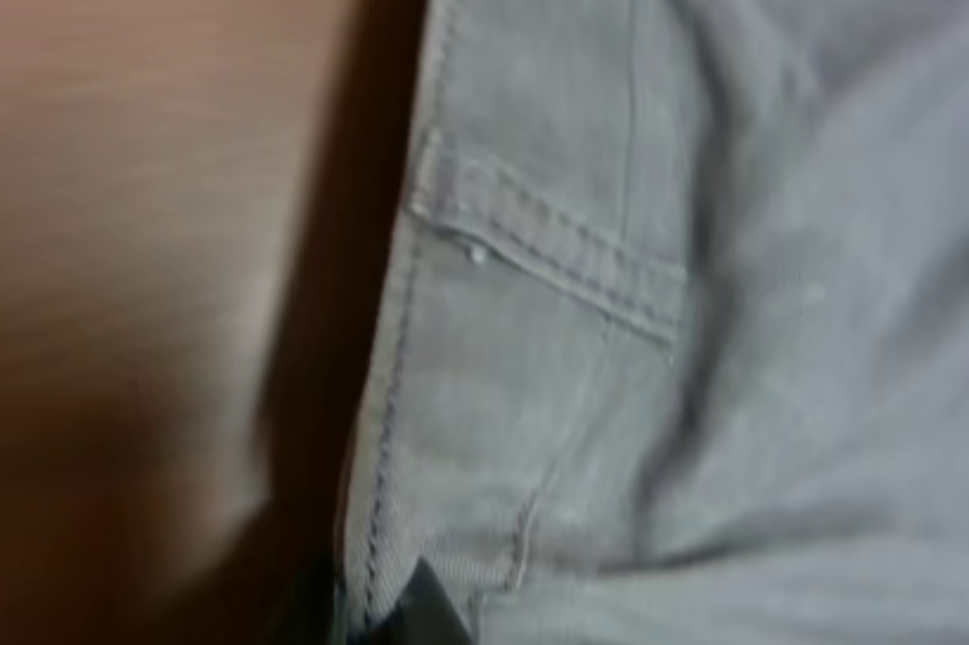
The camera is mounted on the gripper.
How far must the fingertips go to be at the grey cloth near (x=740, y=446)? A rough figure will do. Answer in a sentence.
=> The separation between the fingertips and the grey cloth near (x=740, y=446) measures 3in.
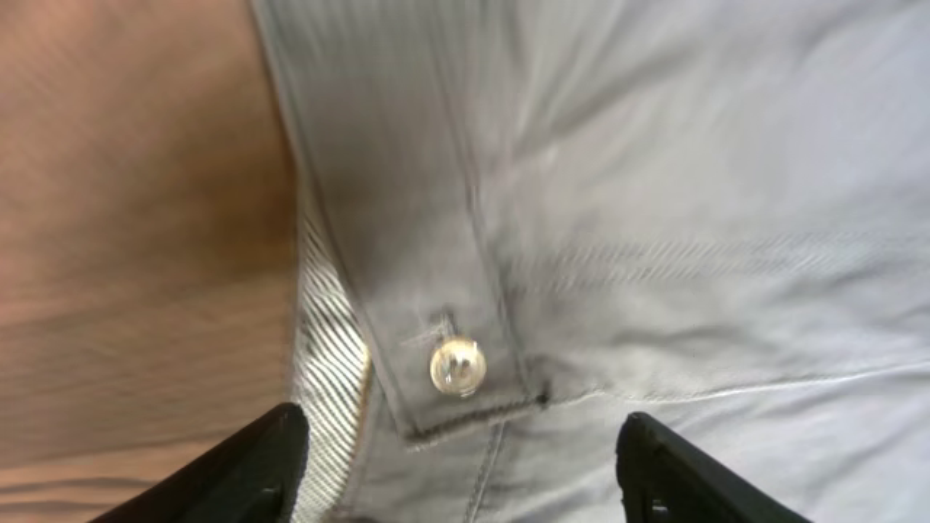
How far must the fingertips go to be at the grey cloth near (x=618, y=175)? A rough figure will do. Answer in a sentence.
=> The separation between the fingertips and the grey cloth near (x=618, y=175) measures 3in.
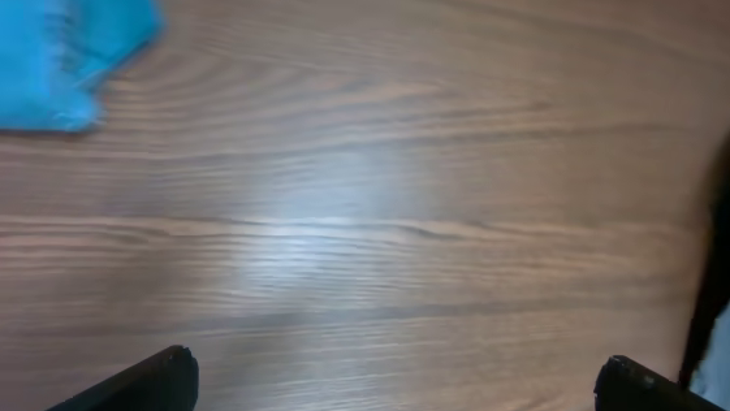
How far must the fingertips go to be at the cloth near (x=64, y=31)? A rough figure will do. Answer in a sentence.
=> The separation between the fingertips and the cloth near (x=64, y=31) measures 11in.
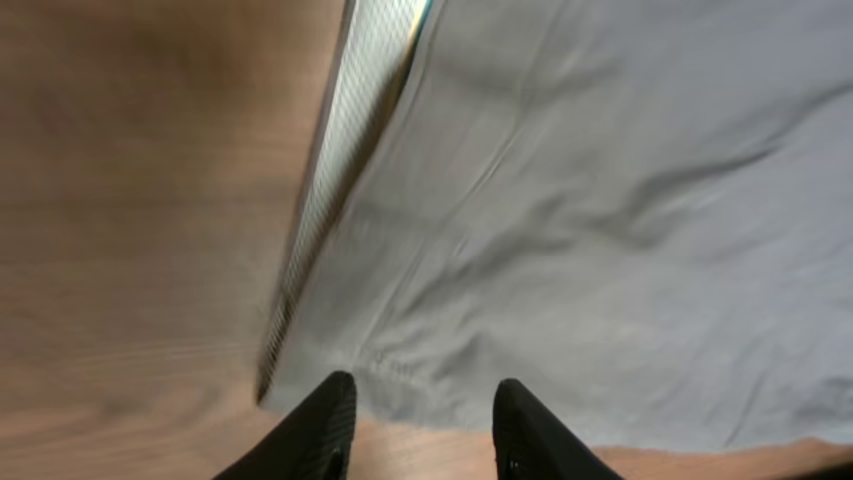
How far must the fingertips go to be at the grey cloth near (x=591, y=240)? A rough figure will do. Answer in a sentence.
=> The separation between the fingertips and the grey cloth near (x=591, y=240) measures 5in.
